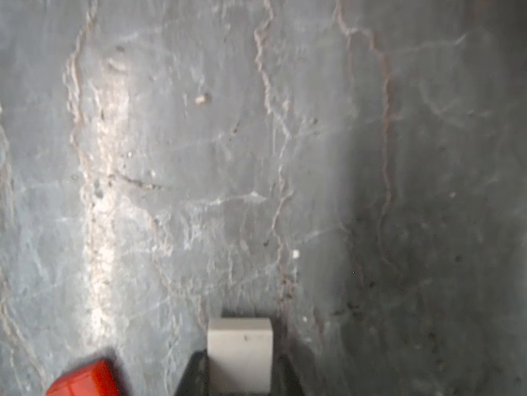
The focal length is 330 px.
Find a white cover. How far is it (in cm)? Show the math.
Pixel: (239, 347)
Endpoints: (207, 355), (274, 356)
Size in the image = √((274 − 207)² + (356 − 355)²) = 67 px
True size ≈ 1.8 cm
Distance from the camera = focal length × true size / size in the image = 330 × 1.8 / 67 = 8.9 cm
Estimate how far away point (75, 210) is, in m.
0.102
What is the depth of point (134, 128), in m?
0.100
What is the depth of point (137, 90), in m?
0.100
